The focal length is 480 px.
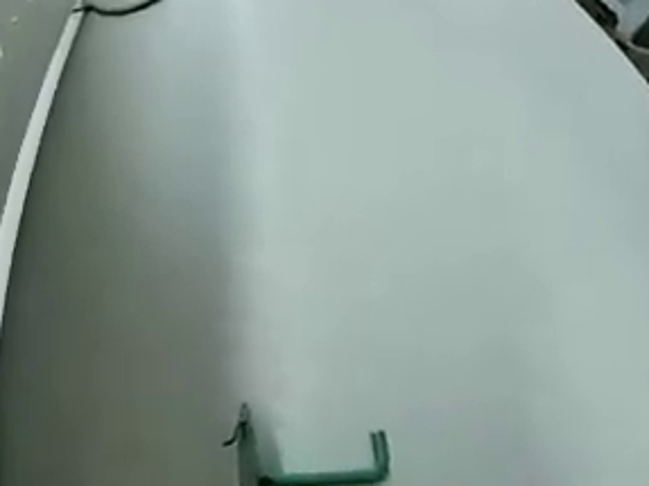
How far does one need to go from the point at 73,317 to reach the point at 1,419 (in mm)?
44

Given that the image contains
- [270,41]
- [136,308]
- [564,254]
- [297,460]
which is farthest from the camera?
[270,41]

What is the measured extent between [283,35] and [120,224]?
0.446 feet

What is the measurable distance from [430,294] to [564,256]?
0.061 meters

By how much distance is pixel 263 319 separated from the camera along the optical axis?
14.8 centimetres

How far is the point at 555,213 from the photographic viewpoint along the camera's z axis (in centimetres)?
18.0

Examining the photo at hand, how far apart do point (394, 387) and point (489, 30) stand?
0.221m

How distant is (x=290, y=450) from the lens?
0.126 m

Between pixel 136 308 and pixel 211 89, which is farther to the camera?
pixel 211 89

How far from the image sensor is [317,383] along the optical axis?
0.452 feet

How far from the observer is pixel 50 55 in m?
0.205

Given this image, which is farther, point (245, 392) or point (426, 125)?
point (426, 125)

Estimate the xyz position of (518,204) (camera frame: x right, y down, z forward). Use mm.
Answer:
(78, -17, 181)

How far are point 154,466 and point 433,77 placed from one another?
204mm

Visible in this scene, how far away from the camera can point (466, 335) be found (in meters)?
0.149

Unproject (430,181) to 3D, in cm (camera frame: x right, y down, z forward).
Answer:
(4.2, -2.4, 18.4)

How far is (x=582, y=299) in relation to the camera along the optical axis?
16.0 centimetres

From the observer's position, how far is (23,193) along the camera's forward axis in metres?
0.169

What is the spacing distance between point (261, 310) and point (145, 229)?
5.4 cm

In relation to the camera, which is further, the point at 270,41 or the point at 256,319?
the point at 270,41

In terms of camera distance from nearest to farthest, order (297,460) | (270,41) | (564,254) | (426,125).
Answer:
(297,460) < (564,254) < (426,125) < (270,41)

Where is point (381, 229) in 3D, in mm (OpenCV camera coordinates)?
(20, -5, 170)

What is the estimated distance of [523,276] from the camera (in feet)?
0.535
